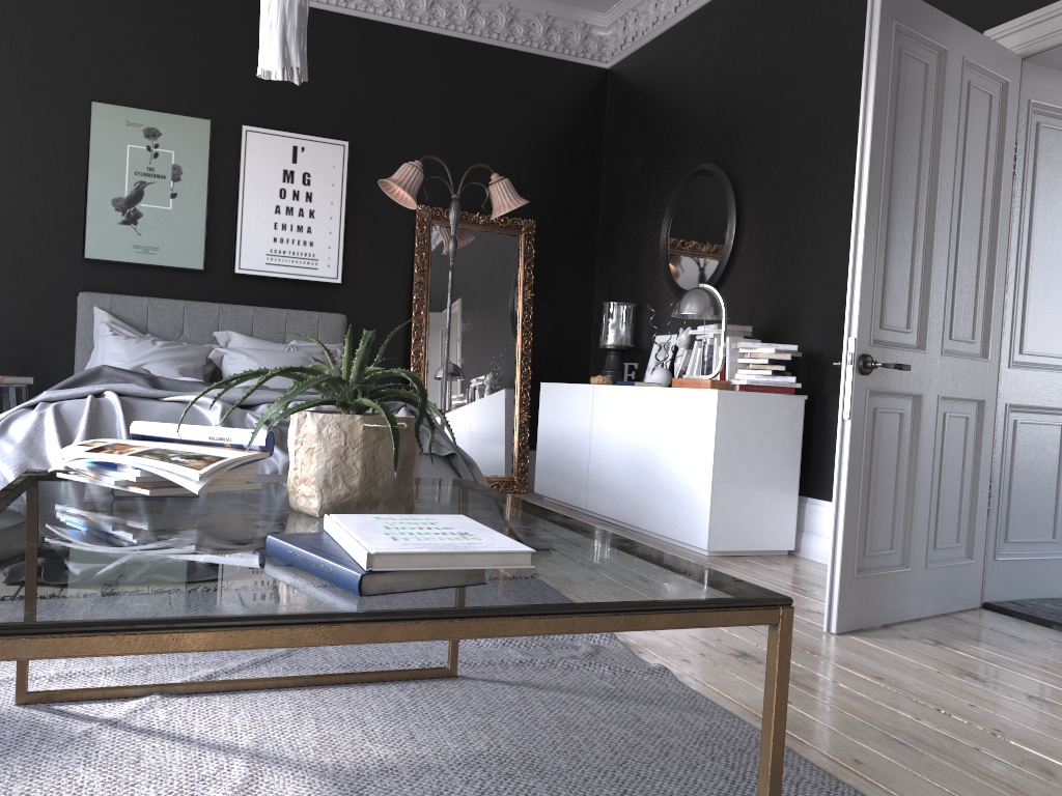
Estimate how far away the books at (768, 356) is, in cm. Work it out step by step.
Edge pixels: (739, 358), (791, 357)
True span ≈ 29.0 cm
Apparent span = √((791 - 739)² + (358 - 357)²) = 52 px
Focal length ≈ 920 px
Distance from the camera = focal length · true span / apparent span = 920 · 29.0 / 52 = 513.1 cm
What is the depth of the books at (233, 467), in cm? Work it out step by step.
Edge pixels: (108, 465), (260, 459)
True span ≈ 31.6 cm
Apparent span = √((260 - 108)² + (465 - 459)²) = 152 px
Distance from the camera = focal length · true span / apparent span = 920 · 31.6 / 152 = 191.3 cm
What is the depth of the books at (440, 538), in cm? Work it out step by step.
Edge pixels: (341, 547), (530, 547)
True span ≈ 26.4 cm
Apparent span = 530 - 341 = 189 px
Distance from the camera = focal length · true span / apparent span = 920 · 26.4 / 189 = 128.5 cm
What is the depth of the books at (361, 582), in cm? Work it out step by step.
Edge pixels: (267, 536), (476, 584)
True span ≈ 29.4 cm
Apparent span = √((476 - 267)² + (584 - 536)²) = 214 px
Distance from the camera = focal length · true span / apparent span = 920 · 29.4 / 214 = 126.4 cm
